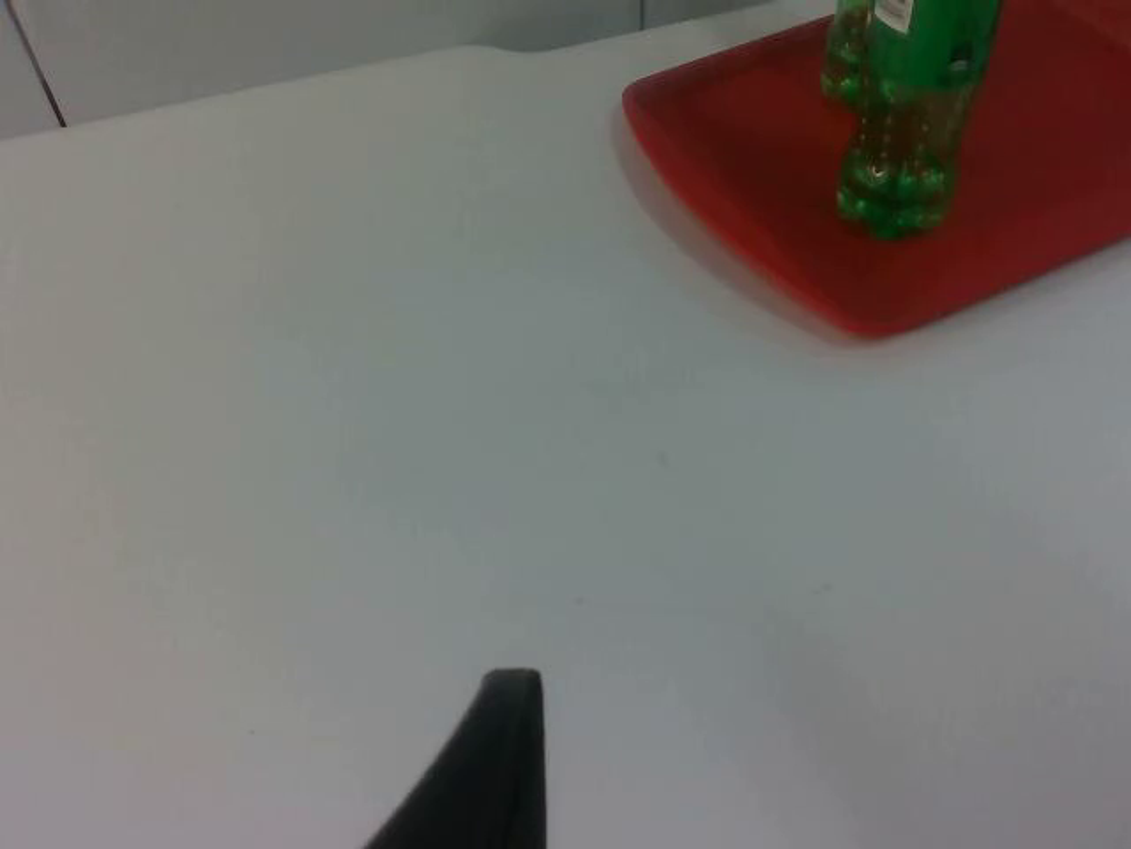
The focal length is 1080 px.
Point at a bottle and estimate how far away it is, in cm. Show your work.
Pixel: (928, 45)
Edges: (860, 102), (964, 123)
Size in pixels = √((964 - 860)² + (123 - 102)²) = 106 px
Physical size ≈ 5.3 cm
Distance = focal length · physical size / size in pixels = 1080 · 5.3 / 106 = 54.0 cm
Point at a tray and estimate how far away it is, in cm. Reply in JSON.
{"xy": [736, 124], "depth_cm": 67.0}
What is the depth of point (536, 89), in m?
0.708
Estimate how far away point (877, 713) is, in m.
0.421
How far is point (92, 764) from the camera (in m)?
0.416
